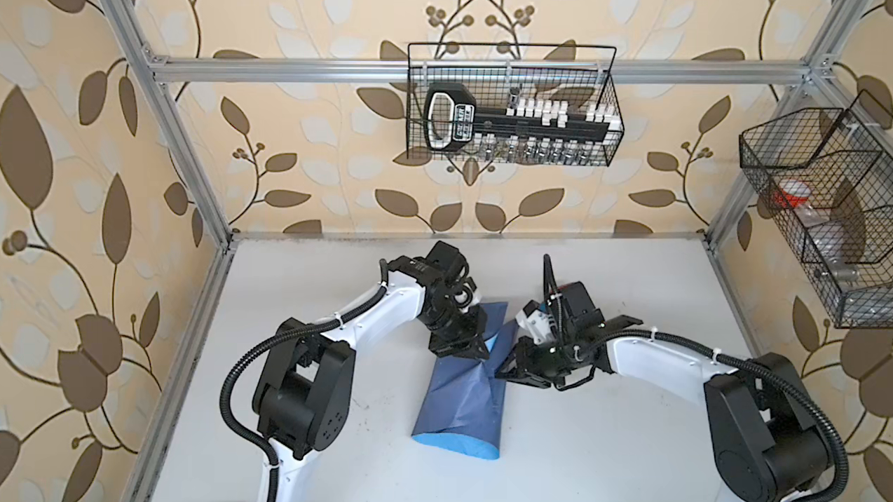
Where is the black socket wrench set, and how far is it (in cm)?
(528, 130), 84.7 cm
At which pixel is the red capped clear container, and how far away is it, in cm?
(793, 192), 82.0 cm
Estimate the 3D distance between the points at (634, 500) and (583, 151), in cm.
59.1
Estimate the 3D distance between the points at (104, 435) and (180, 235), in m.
0.45
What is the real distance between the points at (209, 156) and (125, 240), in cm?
28.2
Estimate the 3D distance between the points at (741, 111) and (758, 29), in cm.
16.2
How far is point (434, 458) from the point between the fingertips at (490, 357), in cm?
19.6
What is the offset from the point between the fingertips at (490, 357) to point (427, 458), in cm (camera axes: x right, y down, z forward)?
-11.0, 16.7, -3.3
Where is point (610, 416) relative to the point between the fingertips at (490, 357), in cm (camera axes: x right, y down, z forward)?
21.1, 10.4, -0.4
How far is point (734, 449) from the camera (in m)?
0.50
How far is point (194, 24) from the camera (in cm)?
88.9
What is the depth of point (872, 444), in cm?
81.9
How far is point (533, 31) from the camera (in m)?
0.89
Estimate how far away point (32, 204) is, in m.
0.70
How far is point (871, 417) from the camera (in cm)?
82.4
